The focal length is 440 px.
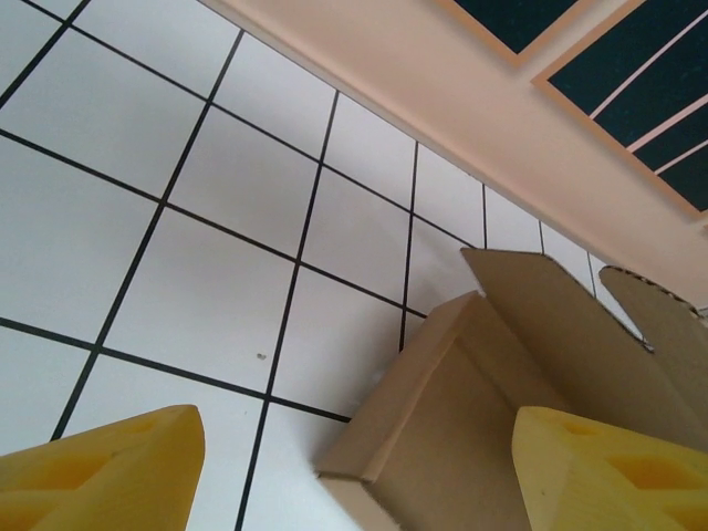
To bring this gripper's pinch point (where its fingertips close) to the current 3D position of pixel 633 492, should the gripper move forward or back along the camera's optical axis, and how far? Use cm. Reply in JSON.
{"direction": "back", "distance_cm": 3.4}

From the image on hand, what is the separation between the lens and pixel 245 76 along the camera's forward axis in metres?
0.364

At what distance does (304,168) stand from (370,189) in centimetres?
6.6

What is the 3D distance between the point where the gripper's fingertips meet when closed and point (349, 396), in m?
0.216

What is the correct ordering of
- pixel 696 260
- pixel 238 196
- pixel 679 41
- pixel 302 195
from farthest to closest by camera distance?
pixel 696 260, pixel 679 41, pixel 302 195, pixel 238 196

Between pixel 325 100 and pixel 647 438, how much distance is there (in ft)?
1.283

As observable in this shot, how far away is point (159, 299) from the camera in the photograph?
258 millimetres

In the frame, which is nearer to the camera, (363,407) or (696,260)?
(363,407)

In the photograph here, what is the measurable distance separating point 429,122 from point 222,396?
370 millimetres

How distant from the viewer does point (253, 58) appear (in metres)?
0.378

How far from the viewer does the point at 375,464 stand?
230 millimetres

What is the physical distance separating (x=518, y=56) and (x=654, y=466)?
43.3 centimetres

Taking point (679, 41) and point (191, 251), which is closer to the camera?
point (191, 251)

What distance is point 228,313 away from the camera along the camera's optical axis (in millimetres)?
278

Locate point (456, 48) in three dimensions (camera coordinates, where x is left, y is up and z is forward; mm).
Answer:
(-100, 210, 416)

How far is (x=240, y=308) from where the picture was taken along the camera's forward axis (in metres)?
0.284

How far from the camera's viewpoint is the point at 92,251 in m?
0.247

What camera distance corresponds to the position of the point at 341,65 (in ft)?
1.449

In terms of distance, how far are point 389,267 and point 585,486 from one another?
1.007 ft

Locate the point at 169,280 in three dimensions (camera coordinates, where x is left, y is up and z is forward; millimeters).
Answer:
(111, -8, 265)

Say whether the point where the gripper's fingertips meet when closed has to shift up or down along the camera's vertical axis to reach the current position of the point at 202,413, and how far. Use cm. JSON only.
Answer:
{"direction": "down", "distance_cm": 4.8}

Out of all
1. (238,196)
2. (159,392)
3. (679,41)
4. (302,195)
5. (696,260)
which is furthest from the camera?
(696,260)

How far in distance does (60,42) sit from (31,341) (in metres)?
0.200

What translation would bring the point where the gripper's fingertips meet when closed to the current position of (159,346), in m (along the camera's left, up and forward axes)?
(0.111, -0.011, 0.154)

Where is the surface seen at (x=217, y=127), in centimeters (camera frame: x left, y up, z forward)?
(10.1, 10.6, 32.8)

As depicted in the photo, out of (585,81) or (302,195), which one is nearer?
(302,195)

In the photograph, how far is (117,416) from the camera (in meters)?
0.224
